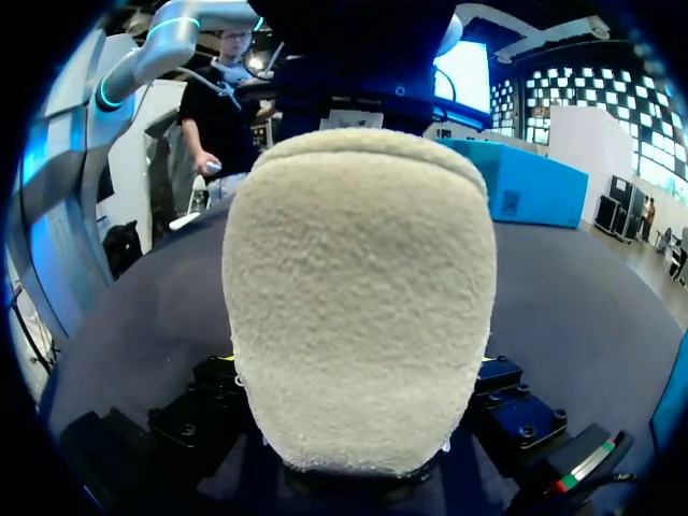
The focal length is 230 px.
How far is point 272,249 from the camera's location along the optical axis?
46 millimetres

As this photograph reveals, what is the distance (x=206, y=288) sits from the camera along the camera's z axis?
7.84 inches

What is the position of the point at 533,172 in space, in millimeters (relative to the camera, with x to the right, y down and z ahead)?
(321, -169, 299)

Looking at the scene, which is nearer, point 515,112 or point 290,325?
point 290,325

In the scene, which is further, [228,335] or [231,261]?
[228,335]

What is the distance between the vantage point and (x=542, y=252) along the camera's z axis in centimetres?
25.6

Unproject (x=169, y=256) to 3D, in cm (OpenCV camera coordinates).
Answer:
(-30.3, -1.3, 26.8)

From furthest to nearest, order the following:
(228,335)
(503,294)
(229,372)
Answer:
(503,294)
(228,335)
(229,372)

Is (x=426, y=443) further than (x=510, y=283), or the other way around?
(x=510, y=283)

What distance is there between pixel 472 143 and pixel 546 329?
0.40m

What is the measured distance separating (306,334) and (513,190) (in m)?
0.43

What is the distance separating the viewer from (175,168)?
6.174 ft

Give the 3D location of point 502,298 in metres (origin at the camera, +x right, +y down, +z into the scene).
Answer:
(0.134, 0.032, 0.180)

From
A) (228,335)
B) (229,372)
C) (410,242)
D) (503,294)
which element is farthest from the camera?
(503,294)

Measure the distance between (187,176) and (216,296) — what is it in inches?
116.51

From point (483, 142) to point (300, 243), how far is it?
1.471ft

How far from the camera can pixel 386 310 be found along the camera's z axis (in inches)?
1.77

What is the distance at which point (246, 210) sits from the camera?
4.7 centimetres

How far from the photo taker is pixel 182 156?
191.3 centimetres

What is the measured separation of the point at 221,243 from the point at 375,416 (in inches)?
13.07

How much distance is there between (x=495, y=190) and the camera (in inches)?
13.05

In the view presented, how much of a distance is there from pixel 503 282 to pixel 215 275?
12.40 inches

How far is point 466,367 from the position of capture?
50 millimetres
